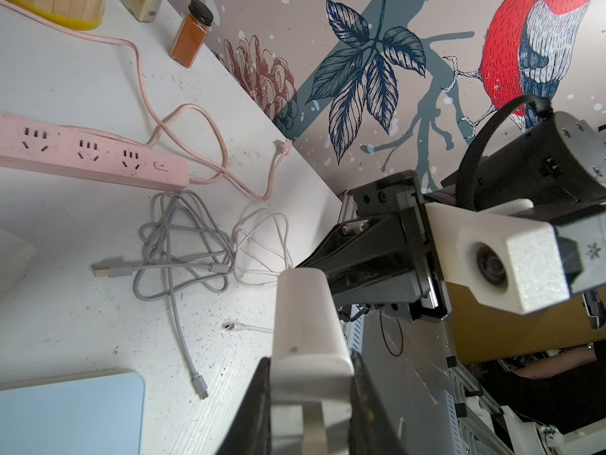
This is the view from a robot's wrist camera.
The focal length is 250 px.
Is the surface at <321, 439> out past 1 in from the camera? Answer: yes
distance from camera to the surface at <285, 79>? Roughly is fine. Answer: The distance from the camera to the surface at <285, 79> is 27 in.
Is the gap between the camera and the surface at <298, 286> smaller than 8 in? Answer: yes
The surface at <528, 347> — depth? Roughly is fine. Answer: The surface at <528, 347> lies at roughly 41 in from the camera.
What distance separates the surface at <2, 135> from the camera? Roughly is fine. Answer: From the viewpoint of this photo, the surface at <2, 135> is 10 in away.
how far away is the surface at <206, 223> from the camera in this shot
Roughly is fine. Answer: The z-distance from the camera to the surface at <206, 223> is 16 in.
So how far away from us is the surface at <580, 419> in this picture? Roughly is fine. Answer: From the viewpoint of this photo, the surface at <580, 419> is 33 in away.
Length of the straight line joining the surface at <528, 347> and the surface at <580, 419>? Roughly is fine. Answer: The vector from the surface at <528, 347> to the surface at <580, 419> has a length of 9 in.
